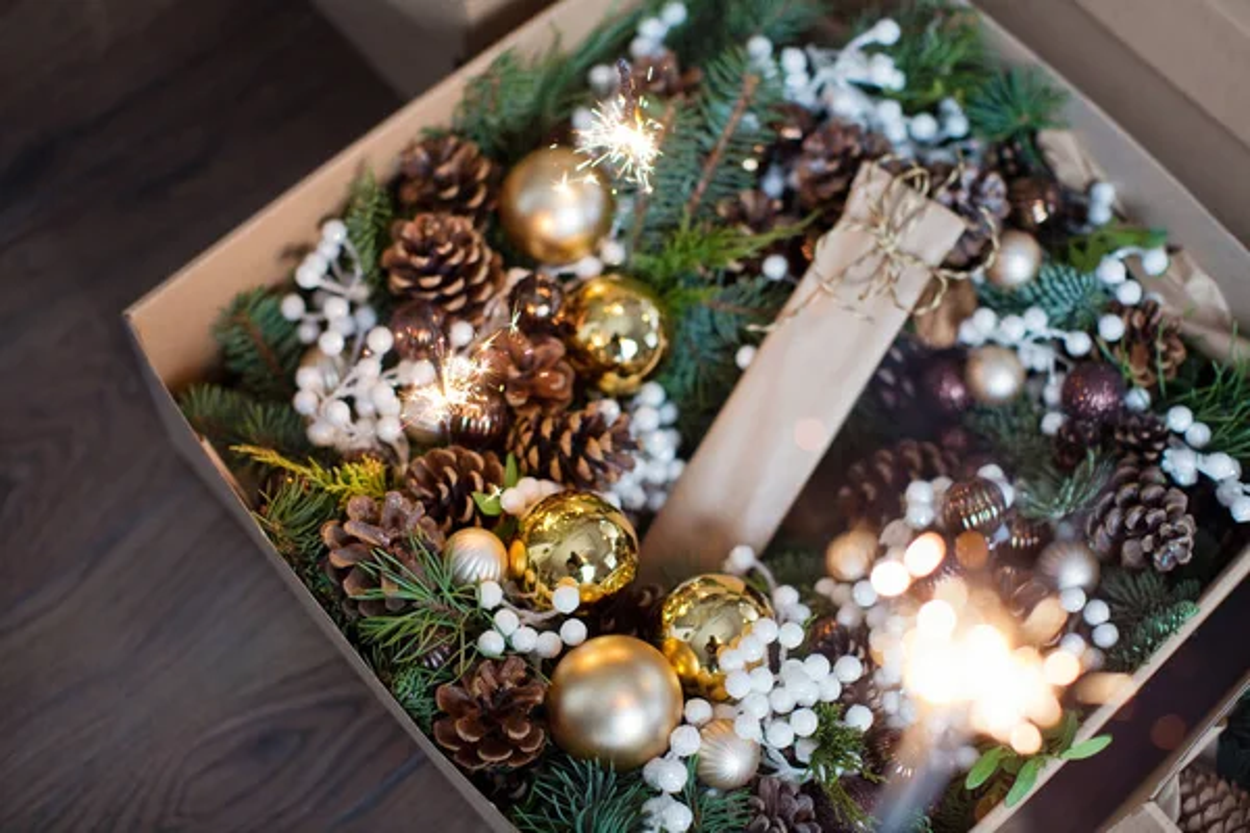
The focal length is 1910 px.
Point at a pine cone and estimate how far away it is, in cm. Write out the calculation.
Location: (576, 446)
Edge pixels: (509, 442), (634, 450)
Span in the image = √((634 - 509)² + (450 - 442)²) = 125 px
True span ≈ 5.8 cm
Distance = focal length × true span / span in the image = 1910 × 5.8 / 125 = 88.6 cm
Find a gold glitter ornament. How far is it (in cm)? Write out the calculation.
Location: (613, 702)
Edge pixels: (546, 700), (682, 704)
Span in the image = √((682 - 546)² + (704 - 700)²) = 136 px
True span ≈ 5.9 cm
Distance = focal length × true span / span in the image = 1910 × 5.9 / 136 = 82.9 cm
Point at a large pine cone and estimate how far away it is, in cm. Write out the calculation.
Location: (369, 538)
Edge pixels: (342, 604), (411, 500)
Span in the image = √((411 - 342)² + (604 - 500)²) = 125 px
True span ≈ 5.4 cm
Distance = focal length × true span / span in the image = 1910 × 5.4 / 125 = 82.5 cm
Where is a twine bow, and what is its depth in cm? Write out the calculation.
Location: (888, 248)
Edge pixels: (761, 330), (961, 173)
Span in the image = √((961 - 761)² + (330 - 173)²) = 254 px
True span ≈ 12.3 cm
Distance = focal length × true span / span in the image = 1910 × 12.3 / 254 = 92.5 cm
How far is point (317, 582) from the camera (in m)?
0.850
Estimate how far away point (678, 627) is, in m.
0.848
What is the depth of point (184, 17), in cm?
102.7
